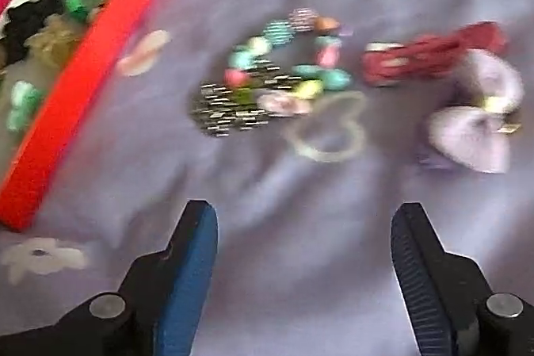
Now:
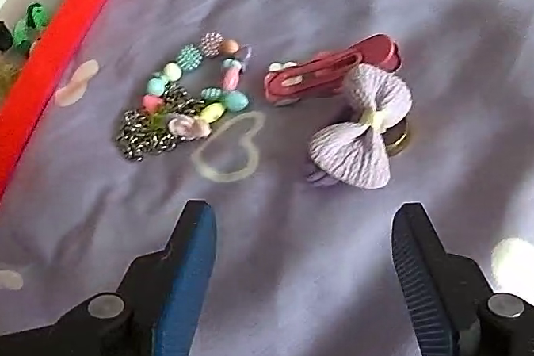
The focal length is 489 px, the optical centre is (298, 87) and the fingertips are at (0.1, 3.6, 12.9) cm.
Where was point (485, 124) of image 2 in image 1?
out of view
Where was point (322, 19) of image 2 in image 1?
[418, 3]
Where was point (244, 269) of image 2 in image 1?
[353, 253]
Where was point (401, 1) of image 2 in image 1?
out of view
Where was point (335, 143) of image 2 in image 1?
[451, 126]
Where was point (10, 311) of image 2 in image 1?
[79, 294]
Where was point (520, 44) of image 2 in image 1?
out of view
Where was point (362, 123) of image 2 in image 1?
[477, 107]
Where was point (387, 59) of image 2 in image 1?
[494, 46]
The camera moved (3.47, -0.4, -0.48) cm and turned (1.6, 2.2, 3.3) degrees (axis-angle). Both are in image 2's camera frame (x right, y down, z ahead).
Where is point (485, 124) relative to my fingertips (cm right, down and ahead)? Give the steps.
Same point in image 1: out of view, so can't triangulate
Depth ≈ 16.3 cm
Right of the camera ≈ 6.6 cm
Down from the camera ≈ 1.3 cm
Offset = (right, down, depth) − fingertips = (6.6, 1.3, 16.3) − (0.1, 3.6, 12.9) = (6.5, -2.3, 3.4) cm
Between the fingers? no
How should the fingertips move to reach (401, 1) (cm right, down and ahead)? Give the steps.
Same point in image 1: out of view, so can't triangulate
Depth ≈ 22.0 cm
Right of the camera ≈ 4.8 cm
Down from the camera ≈ -4.0 cm
Offset = (right, down, depth) − fingertips = (4.8, -4.0, 22.0) − (0.1, 3.6, 12.9) = (4.7, -7.6, 9.1) cm
Between the fingers? no
